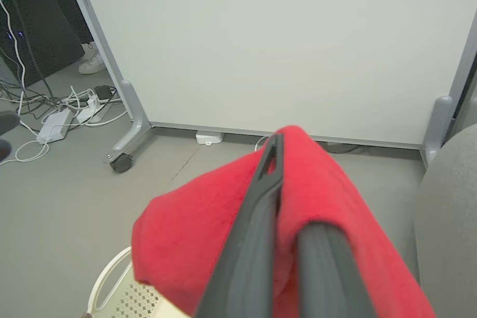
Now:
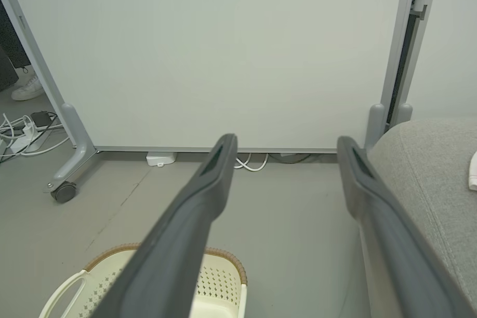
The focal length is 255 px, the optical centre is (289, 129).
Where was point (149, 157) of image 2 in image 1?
[199, 136]
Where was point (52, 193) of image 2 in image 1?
[111, 163]
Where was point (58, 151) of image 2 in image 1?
[117, 124]
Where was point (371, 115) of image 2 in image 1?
[436, 108]
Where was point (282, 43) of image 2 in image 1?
[341, 24]
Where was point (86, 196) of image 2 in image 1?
[141, 168]
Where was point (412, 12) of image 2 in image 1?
out of view
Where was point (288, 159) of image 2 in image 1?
[335, 149]
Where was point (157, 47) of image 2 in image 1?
[210, 26]
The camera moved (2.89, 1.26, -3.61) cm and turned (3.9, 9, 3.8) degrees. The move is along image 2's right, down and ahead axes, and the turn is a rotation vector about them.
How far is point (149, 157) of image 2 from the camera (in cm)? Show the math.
Match in image 1: (199, 136)
Lens distortion: small
Corrected for the turn = (199, 136) rotated by (-3.9, -9, -3.8) degrees = (152, 162)
Disparity in y = 162 - 157 = 5 px, too small to triangulate
Depth ~ 88.2 cm
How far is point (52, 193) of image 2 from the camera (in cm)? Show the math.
Match in image 1: (111, 163)
Lens distortion: too large to triangulate
Depth ~ 72.1 cm
